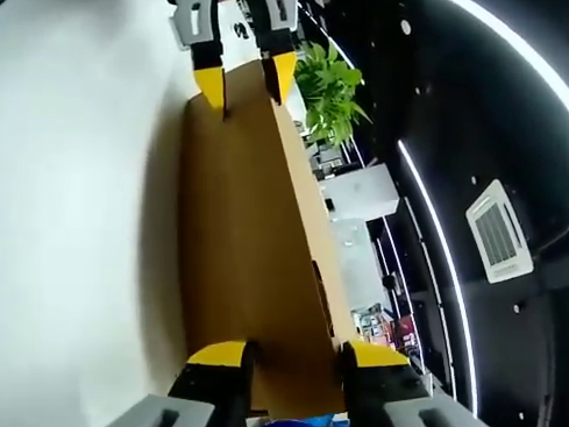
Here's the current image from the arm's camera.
How far does the camera sit from the surface at (222, 143) (centimetres)?
about 17.0 cm

How far does the camera sit from the surface at (177, 263) (centimetres)?
about 15.5 cm

How far does the camera sit from the surface at (104, 305) (centimetres)?
about 9.2 cm

How far does the camera sit from the surface at (489, 305) (centimetres)?
about 219.6 cm

How far does the camera sit from the surface at (116, 56) (centimetres)?
about 13.6 cm

